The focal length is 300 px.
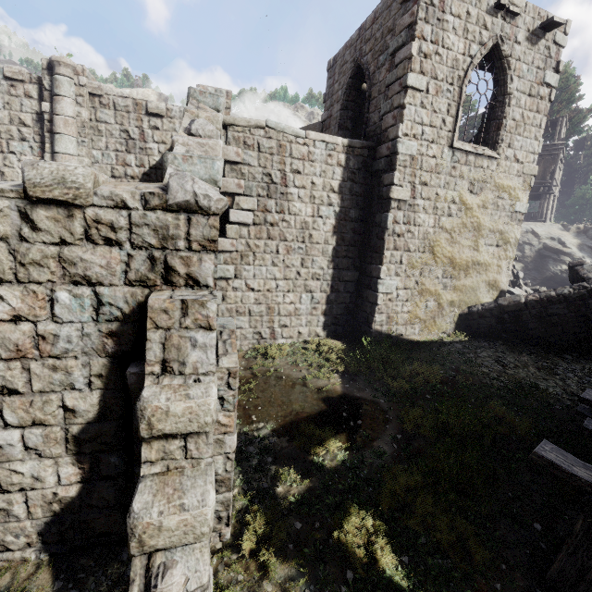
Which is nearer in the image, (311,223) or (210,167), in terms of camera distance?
(210,167)

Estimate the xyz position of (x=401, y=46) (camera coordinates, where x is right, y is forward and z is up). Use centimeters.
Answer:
(307, 857, 722)

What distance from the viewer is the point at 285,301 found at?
32.6 feet

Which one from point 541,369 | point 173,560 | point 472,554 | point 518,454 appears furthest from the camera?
point 541,369

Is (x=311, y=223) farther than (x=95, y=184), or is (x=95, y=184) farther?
(x=311, y=223)

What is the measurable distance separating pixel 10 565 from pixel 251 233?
7.98 meters

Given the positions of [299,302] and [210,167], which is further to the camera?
[299,302]

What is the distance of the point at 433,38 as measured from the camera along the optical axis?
27.3ft

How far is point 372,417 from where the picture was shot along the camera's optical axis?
7078mm

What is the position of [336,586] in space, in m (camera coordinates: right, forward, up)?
(0.55, 4.08, -4.01)

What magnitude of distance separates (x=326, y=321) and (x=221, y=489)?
6951 mm

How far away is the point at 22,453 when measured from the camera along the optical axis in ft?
12.7

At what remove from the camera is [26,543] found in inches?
163

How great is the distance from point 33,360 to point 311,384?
19.9ft

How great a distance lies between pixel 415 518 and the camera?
4.74 metres

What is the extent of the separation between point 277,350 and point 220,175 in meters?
6.32

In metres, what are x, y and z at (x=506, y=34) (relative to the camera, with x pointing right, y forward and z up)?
(6.46, 9.09, 8.02)

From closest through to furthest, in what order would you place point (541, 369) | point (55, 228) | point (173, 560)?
point (173, 560) < point (55, 228) < point (541, 369)

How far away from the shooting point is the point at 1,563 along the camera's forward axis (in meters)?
4.09

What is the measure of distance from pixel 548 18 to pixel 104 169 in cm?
1571

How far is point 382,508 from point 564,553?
7.80 ft

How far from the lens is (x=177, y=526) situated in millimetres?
2928

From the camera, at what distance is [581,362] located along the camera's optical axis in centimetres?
942
